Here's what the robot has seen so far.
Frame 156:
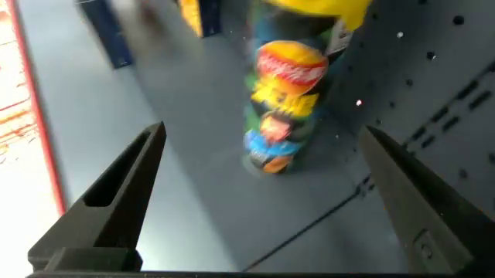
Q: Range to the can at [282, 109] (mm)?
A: 205
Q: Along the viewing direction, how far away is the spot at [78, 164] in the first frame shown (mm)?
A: 308
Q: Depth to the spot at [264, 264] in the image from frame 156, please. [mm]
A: 264
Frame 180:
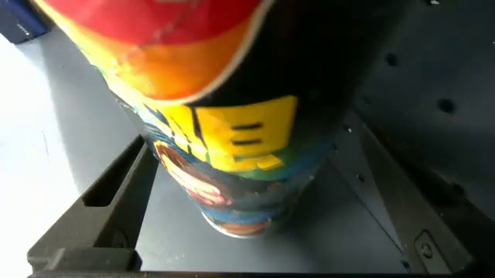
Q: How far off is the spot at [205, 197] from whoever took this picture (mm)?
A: 93
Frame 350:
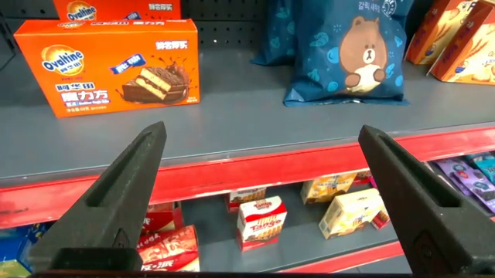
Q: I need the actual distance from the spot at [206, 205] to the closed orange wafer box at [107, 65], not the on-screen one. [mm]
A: 490
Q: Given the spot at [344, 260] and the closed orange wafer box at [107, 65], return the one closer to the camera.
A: closed orange wafer box at [107, 65]
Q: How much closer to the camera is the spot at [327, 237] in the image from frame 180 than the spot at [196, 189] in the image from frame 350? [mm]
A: 113
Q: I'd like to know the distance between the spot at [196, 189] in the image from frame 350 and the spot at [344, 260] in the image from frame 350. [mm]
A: 571
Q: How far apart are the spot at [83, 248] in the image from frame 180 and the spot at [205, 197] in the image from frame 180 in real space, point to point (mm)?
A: 40
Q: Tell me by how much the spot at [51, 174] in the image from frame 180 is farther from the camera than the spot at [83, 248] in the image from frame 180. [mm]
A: 136
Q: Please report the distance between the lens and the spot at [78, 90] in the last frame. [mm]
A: 301
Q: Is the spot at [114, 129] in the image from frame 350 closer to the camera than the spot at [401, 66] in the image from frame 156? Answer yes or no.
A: No.
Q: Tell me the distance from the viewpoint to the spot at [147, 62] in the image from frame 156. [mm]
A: 407
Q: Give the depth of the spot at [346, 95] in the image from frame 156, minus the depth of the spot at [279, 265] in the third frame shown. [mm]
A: -367
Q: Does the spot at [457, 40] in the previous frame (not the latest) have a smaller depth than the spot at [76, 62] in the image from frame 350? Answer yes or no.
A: Yes.
